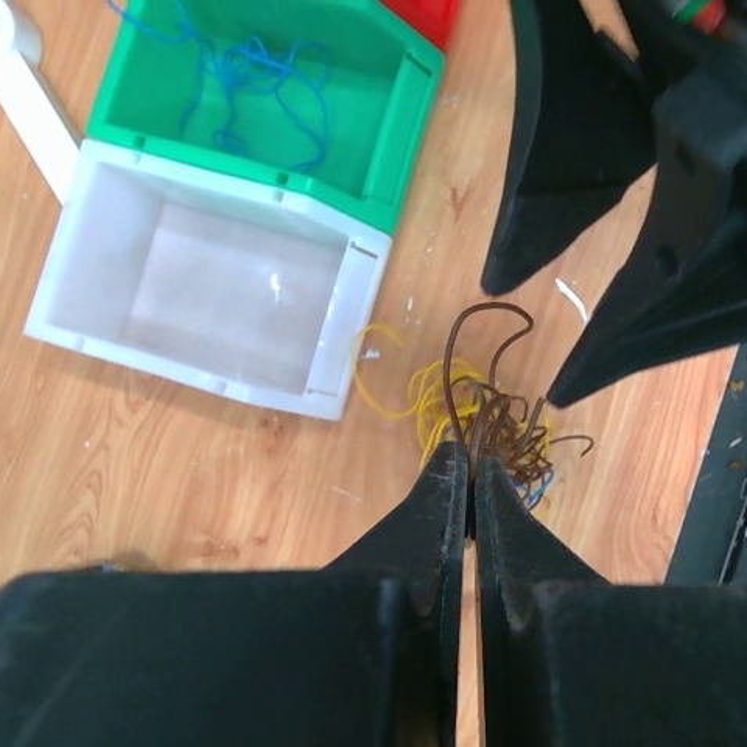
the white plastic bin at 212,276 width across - 11.9 centimeters
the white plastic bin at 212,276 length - 18.3 centimeters
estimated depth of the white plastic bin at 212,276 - 45.7 centimeters
